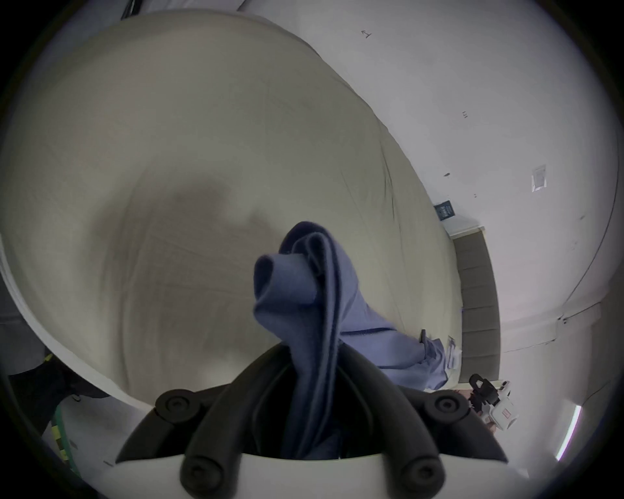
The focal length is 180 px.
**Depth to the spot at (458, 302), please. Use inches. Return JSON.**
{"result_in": 35.3}

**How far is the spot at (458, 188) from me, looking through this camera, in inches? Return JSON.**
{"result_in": 39.0}

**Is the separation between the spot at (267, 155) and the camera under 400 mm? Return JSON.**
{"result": true}

